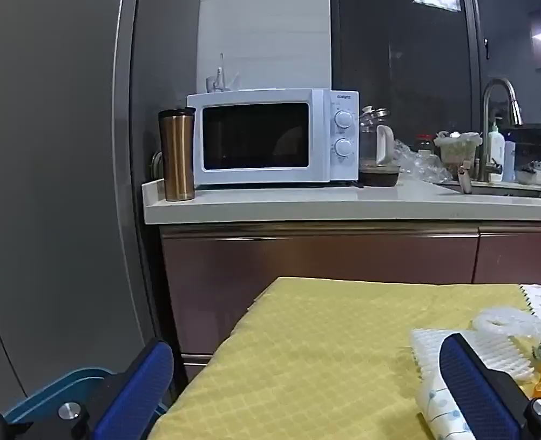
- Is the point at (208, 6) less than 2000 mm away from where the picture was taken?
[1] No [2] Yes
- 2
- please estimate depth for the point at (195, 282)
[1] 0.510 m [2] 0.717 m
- 2
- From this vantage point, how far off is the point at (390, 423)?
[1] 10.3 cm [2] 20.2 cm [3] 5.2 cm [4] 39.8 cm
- 2
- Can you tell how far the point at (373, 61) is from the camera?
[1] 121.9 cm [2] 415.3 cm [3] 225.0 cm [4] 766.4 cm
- 1
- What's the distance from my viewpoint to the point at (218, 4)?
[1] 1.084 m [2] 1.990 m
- 1
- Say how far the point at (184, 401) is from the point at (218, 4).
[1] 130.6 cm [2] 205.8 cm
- 1
